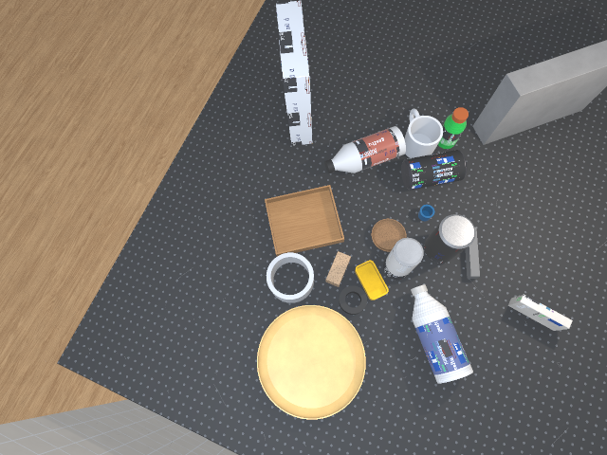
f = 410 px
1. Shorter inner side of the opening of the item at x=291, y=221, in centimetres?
12 cm
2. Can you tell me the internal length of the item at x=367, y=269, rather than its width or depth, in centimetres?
7 cm
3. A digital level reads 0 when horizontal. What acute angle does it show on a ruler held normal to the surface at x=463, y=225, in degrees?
89°
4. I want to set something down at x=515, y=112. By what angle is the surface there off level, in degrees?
90°
